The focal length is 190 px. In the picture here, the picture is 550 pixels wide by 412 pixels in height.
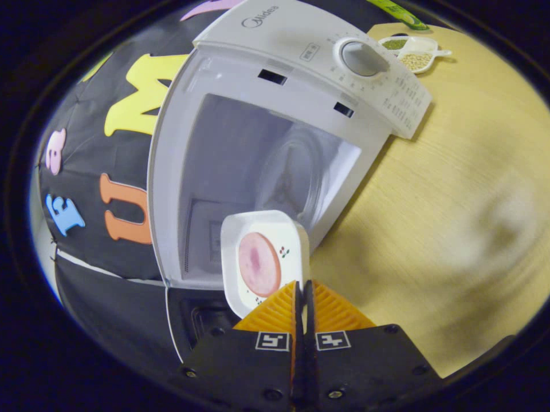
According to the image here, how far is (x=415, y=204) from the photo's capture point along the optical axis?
16.2cm

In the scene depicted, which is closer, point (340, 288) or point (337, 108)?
point (337, 108)

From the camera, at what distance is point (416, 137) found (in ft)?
0.53

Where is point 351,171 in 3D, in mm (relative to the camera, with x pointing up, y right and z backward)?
(46, 89, -200)

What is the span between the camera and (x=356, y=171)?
0.661ft

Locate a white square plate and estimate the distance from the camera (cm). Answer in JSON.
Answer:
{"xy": [264, 260], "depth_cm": 18.2}

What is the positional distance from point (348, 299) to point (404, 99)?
0.976 feet

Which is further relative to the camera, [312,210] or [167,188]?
[312,210]

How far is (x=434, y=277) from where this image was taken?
4.76 inches

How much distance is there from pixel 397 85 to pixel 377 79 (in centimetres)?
2.9

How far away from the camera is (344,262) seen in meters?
0.24

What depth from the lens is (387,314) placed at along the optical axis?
0.510 feet

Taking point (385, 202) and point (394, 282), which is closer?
point (394, 282)

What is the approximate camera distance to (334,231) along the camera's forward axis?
272mm

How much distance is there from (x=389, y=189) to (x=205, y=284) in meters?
0.35

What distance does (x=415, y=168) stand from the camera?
0.17m

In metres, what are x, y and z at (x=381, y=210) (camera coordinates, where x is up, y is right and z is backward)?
(-0.006, 0.134, -0.204)

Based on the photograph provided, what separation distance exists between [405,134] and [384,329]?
20.9 cm
